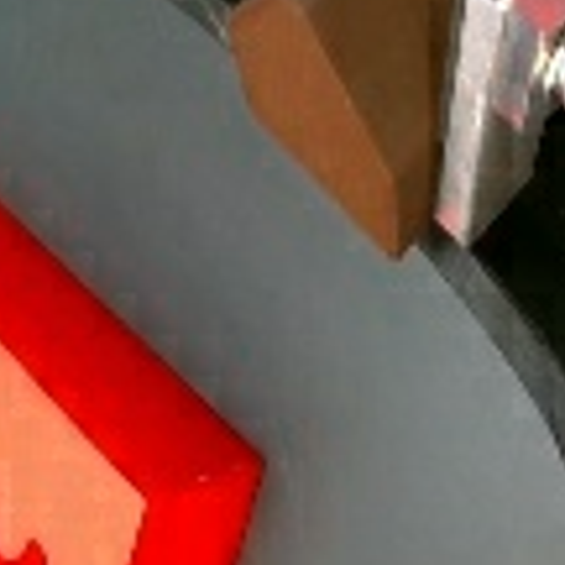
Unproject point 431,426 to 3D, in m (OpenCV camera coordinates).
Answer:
(0.039, 0.028, 0.214)

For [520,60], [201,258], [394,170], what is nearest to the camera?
[520,60]

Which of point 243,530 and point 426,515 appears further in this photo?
point 243,530

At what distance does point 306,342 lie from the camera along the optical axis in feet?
0.78

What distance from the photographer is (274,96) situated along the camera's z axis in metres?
0.15

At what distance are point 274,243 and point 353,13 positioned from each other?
0.12 m

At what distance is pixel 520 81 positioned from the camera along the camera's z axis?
0.362 feet

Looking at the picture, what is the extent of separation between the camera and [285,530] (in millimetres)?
243

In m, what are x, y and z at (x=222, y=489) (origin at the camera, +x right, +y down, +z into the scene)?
(-0.017, 0.044, 0.234)

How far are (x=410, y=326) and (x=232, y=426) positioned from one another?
6.7cm

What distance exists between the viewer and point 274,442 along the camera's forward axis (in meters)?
0.25

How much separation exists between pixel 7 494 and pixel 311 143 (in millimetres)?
143

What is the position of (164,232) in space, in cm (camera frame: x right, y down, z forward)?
(-3.8, -1.2, 27.1)

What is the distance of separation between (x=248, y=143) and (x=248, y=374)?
0.05 metres

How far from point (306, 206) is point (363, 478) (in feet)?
0.20

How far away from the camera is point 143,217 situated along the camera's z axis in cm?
27.7

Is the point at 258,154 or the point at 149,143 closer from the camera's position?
the point at 258,154

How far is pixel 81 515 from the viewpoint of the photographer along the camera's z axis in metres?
0.22

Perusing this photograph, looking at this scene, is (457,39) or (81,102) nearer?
(457,39)

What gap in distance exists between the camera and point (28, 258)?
29.6 cm

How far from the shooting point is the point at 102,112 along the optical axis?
0.947 ft

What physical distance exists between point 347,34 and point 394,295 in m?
0.10

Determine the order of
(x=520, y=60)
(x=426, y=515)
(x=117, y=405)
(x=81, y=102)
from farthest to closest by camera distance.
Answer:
1. (x=81, y=102)
2. (x=117, y=405)
3. (x=426, y=515)
4. (x=520, y=60)
